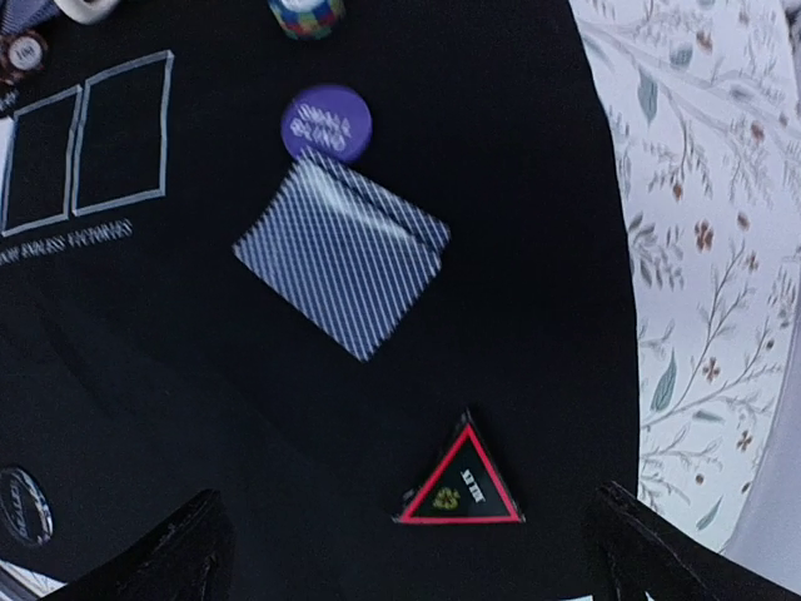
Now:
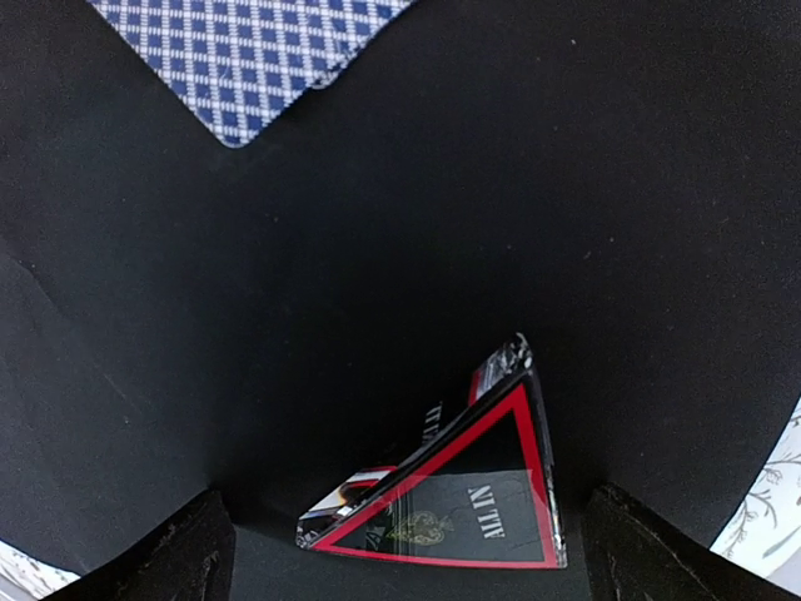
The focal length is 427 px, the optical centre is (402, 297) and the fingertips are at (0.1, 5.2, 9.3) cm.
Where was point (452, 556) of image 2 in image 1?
[464, 514]
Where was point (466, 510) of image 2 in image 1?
[461, 484]
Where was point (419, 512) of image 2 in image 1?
[444, 488]
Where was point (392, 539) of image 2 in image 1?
[432, 506]
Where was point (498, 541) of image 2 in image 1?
[483, 504]
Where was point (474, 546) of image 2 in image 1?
[473, 507]
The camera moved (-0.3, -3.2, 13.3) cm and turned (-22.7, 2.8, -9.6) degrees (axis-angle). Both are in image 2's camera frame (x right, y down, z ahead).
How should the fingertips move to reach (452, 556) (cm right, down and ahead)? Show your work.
Match in image 1: (464, 514)
Lens distortion: noticeable, but triangulation still works here
Corrected for the turn = (464, 514) rotated by (22.7, -2.8, 9.6) degrees = (418, 333)
Disparity in y = 333 - 556 = -223 px
Pixels from centre = 333 - 297 = 36 px
Depth = (focal length × move down - pixels from centre × move ahead) / disparity = (427 × (-3.2) - 36 × 13.3) / (-223) = (-1366.4 - 478.8) / (-223) = -1845.2 / (-223) = 8.3 cm
Right of the camera ≈ 1.1 cm
Down from the camera ≈ 5.8 cm
Offset = (right, down, depth) - fingertips = (1.1, 5.8, 8.3) - (0.1, 5.2, 9.3) = (1.0, 0.6, -1.0) cm
Between the fingers? yes
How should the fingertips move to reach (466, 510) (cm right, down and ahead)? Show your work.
Match in image 1: (461, 484)
Lens distortion: noticeable, but triangulation still works here
Corrected for the turn = (461, 484) rotated by (22.7, -2.8, 9.6) degrees = (420, 309)
Disparity in y = 309 - 510 = -201 px
Pixels from centre = 309 - 297 = 12 px
Depth = (focal length × move down - pixels from centre × move ahead) / disparity = (427 × (-3.2) - 12 × 13.3) / (-201) = (-1366.4 - 159.6) / (-201) = -1526 / (-201) = 7.6 cm
Right of the camera ≈ 1.2 cm
Down from the camera ≈ 4.2 cm
Offset = (right, down, depth) - fingertips = (1.2, 4.2, 7.6) - (0.1, 5.2, 9.3) = (1.1, -1.0, -1.7) cm
Between the fingers? maybe
